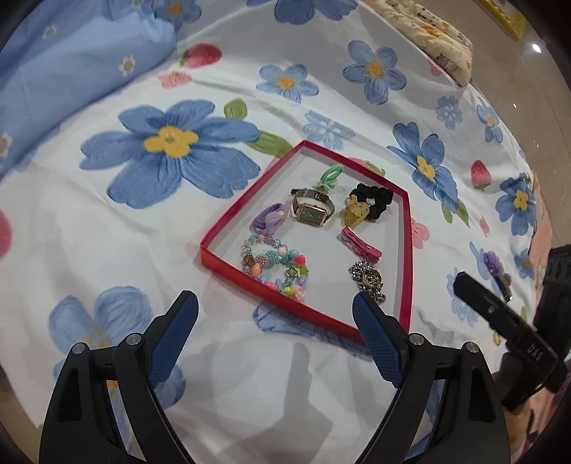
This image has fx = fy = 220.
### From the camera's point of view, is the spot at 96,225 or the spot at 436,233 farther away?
the spot at 436,233

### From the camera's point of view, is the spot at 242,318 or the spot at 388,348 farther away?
the spot at 242,318

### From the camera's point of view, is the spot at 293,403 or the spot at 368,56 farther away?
the spot at 368,56

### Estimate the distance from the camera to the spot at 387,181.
approximately 346 mm

